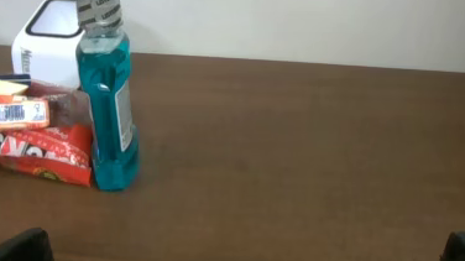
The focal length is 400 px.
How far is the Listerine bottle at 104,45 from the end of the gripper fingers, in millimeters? 245 millimeters
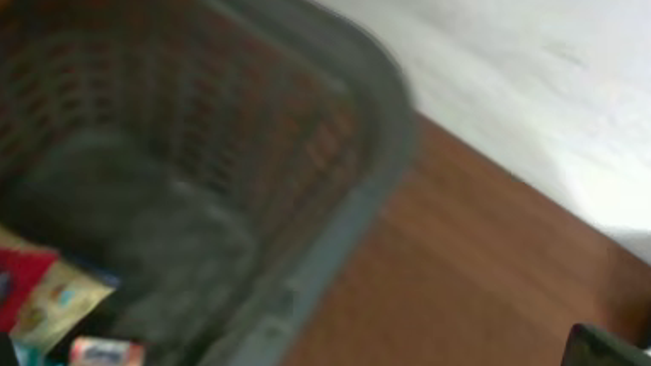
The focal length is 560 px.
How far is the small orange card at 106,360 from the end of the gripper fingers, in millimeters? 371 millimeters
